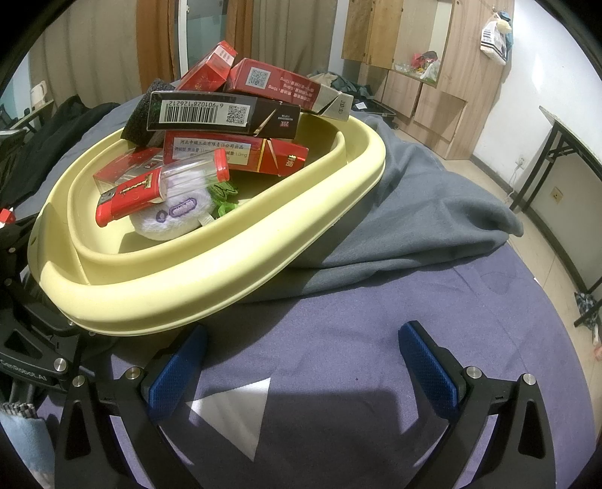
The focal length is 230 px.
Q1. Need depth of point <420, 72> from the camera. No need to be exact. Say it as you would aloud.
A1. One hundred twenty-six centimetres.

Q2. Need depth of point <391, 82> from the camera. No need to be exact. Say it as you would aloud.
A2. One hundred forty-five centimetres.

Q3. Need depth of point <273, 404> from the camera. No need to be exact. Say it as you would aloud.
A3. Nine centimetres.

